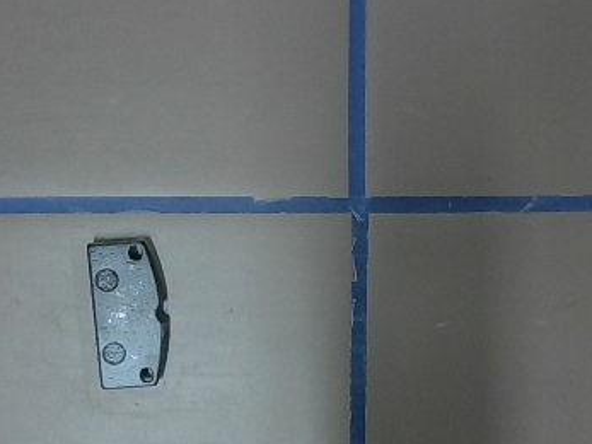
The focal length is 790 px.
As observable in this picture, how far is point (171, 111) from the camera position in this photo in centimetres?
47.9

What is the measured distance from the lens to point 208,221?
1.580ft

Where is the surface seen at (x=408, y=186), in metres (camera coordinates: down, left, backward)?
(-0.021, -0.068, -0.481)

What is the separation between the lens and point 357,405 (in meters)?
0.49

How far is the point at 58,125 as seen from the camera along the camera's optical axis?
1.570 feet

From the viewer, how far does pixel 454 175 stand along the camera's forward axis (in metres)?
0.48

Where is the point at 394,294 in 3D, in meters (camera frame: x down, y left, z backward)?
(0.045, -0.061, -0.484)

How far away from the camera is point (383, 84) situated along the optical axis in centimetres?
47.9

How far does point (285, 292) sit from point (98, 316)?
0.11 metres

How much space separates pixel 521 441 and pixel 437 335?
0.287 feet

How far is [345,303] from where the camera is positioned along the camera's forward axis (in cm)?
48.4

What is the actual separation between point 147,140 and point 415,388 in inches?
8.78

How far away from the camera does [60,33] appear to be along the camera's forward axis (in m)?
0.48

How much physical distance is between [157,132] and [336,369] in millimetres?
181

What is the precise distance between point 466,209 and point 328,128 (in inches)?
3.80

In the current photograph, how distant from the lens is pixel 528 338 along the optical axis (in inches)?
19.13

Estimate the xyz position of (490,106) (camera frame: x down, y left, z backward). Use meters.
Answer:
(-0.068, -0.116, -0.479)

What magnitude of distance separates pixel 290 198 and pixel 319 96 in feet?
0.21
